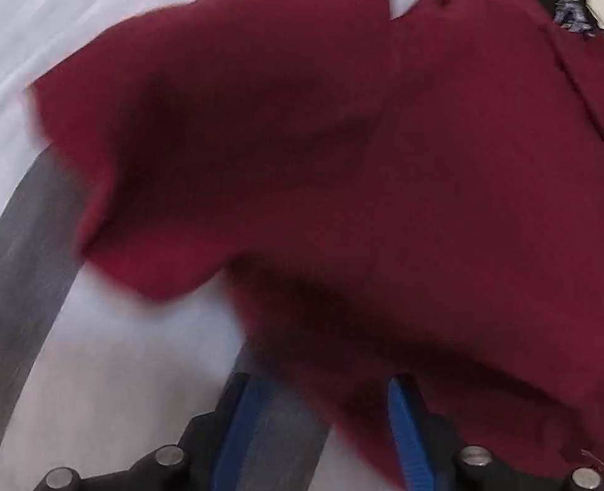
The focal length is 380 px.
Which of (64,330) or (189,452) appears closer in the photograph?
(189,452)

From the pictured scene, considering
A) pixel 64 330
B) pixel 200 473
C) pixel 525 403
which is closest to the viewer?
pixel 200 473

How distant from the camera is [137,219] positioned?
0.426 feet

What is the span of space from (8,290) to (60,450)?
0.198ft

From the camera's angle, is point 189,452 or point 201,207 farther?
point 201,207

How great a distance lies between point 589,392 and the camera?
13.6cm

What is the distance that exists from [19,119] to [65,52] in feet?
0.150

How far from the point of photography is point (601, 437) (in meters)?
0.135

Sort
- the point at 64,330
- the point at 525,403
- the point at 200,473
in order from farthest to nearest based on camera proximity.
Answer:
the point at 525,403
the point at 64,330
the point at 200,473

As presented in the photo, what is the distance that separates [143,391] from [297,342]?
5.9 cm

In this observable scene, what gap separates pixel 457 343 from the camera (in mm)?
140

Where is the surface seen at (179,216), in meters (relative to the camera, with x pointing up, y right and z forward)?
(0.011, -0.045, 0.135)

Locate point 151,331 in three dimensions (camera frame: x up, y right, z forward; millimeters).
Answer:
(-29, -54, 125)

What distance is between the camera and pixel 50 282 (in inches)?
4.63

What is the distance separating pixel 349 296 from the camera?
0.140m

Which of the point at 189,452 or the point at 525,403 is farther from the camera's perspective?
the point at 525,403

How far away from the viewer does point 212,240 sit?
0.442 feet

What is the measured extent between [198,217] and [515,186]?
15.3 cm

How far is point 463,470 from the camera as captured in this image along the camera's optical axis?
0.215ft

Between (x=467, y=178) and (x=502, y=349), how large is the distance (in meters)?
0.082

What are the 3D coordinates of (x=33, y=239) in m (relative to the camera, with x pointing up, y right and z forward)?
(0.005, -0.102, 0.120)

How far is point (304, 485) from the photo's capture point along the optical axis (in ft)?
0.397
